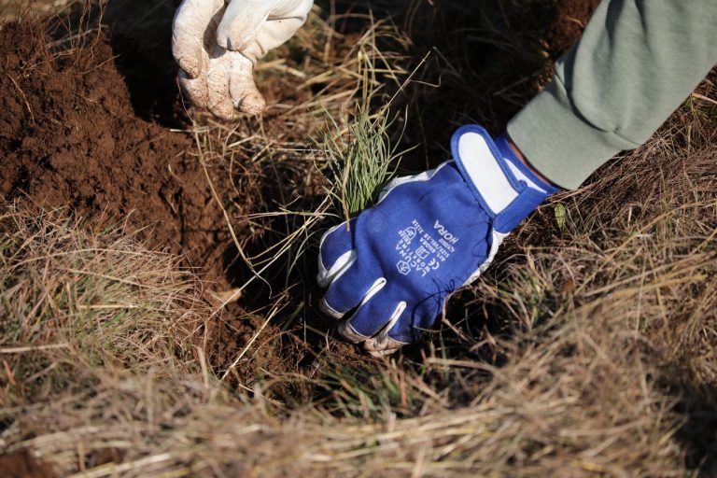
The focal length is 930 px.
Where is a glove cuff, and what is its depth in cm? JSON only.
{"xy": [497, 177], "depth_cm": 73.6}
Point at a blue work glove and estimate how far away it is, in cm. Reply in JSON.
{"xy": [425, 241], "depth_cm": 73.5}
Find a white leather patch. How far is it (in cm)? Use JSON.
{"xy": [485, 172], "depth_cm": 73.7}
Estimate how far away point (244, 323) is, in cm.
82.7
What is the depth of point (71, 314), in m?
0.689
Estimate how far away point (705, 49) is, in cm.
66.3
